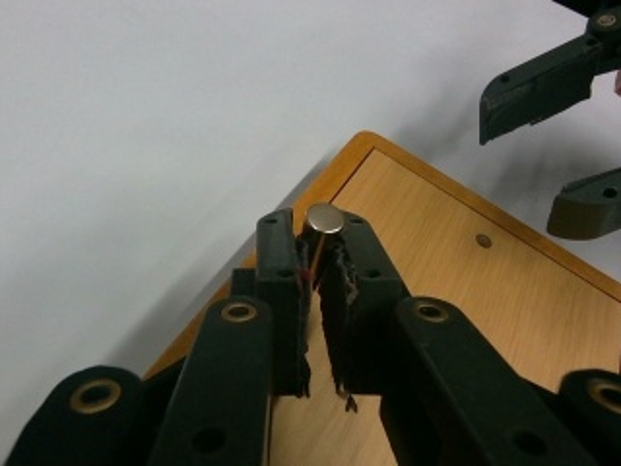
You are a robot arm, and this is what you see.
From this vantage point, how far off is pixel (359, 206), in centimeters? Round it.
14 centimeters.

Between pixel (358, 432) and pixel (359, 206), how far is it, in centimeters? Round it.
7 centimeters.

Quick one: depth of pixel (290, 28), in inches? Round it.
9 inches.

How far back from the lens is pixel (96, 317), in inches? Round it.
4 inches.

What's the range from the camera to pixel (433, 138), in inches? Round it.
8 inches.

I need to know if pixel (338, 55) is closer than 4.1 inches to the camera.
No.

